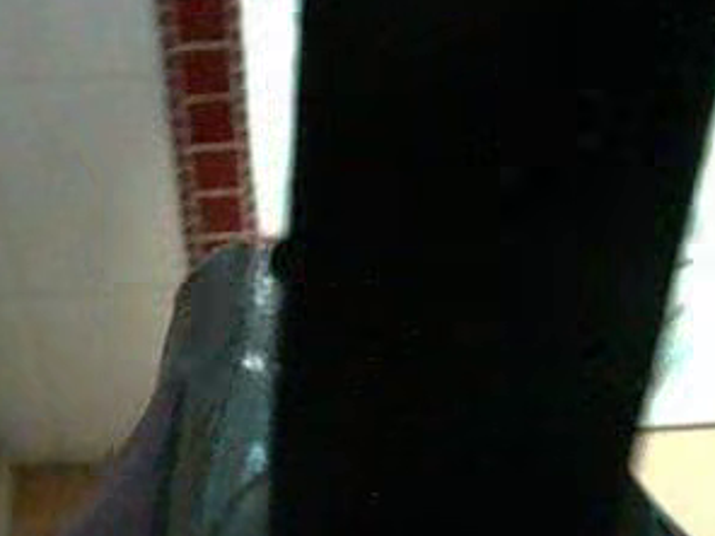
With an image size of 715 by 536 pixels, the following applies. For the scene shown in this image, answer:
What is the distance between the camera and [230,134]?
89.3cm

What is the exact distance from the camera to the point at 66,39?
0.83 meters

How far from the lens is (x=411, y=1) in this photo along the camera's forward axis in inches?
2.02

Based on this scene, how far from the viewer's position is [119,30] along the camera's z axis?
0.83 metres

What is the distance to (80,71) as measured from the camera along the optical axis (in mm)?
852

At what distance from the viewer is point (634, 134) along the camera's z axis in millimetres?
53

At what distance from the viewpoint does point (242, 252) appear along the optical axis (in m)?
0.09

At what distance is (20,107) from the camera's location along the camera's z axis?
2.843 ft

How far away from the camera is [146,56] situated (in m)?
0.85
